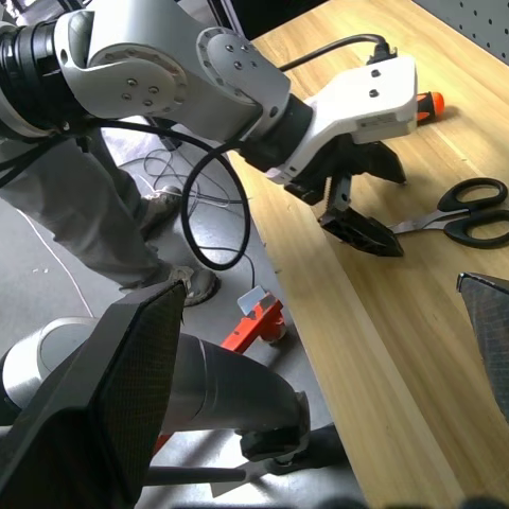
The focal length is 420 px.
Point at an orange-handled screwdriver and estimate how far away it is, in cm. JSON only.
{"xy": [431, 101], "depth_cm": 37.9}
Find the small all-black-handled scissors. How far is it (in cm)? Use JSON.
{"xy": [457, 228], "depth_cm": 31.8}
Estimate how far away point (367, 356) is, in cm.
29.5
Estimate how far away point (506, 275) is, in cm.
29.2
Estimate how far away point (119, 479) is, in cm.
6.9
